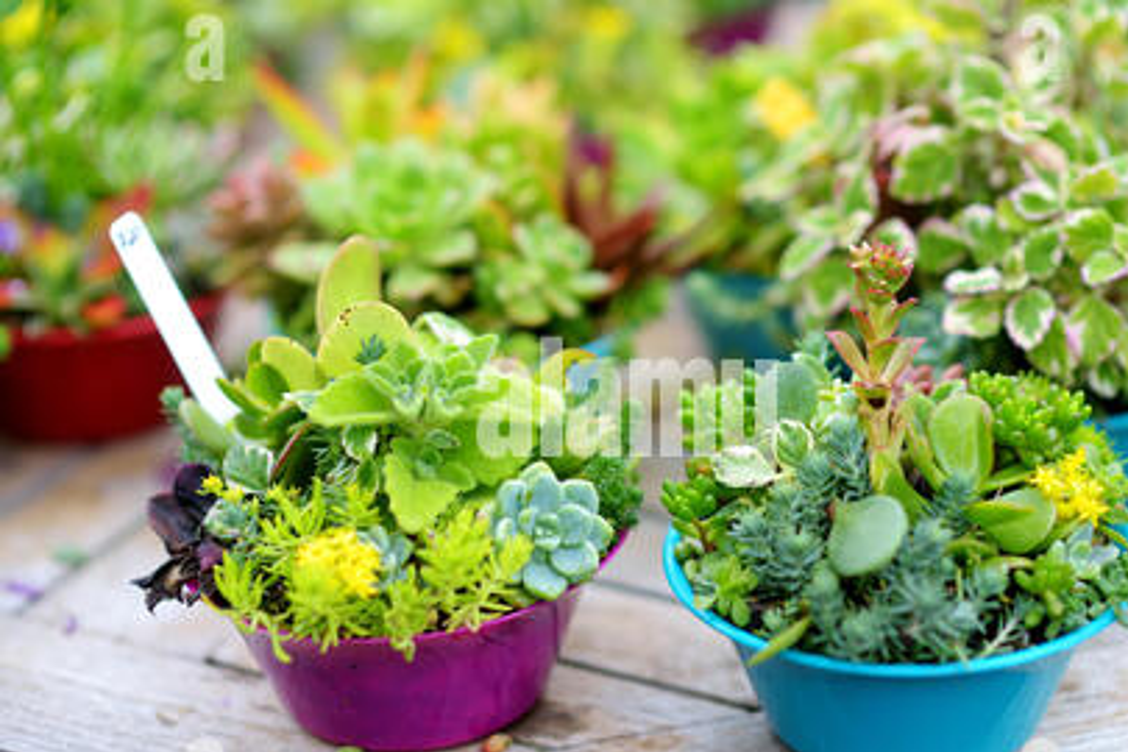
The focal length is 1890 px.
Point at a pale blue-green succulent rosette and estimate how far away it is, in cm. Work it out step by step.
Location: (552, 527)
Opposite edges: (527, 469), (577, 583)
Span in pixels = sqrt((577 - 527)^2 + (583 - 469)^2) = 124 px
True span: about 5.2 cm
Distance from the camera = focal length * true span / span in pixels = 1890 * 5.2 / 124 = 79.3 cm
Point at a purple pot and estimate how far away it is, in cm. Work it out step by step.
Location: (421, 683)
Opposite edges: (285, 703), (555, 655)
Span in pixels = sqrt((555 - 285)^2 + (703 - 655)^2) = 274 px
True span: about 11.9 cm
Distance from the camera = focal length * true span / span in pixels = 1890 * 11.9 / 274 = 82.1 cm
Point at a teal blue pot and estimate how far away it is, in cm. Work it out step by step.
Location: (903, 697)
Opposite edges: (753, 686), (1048, 703)
Span in pixels = sqrt((1048 - 753)^2 + (703 - 686)^2) = 295 px
True span: about 12.2 cm
Distance from the camera = focal length * true span / span in pixels = 1890 * 12.2 / 295 = 78.2 cm
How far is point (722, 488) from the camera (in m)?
0.803
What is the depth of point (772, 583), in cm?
76.8
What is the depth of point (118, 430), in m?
1.144
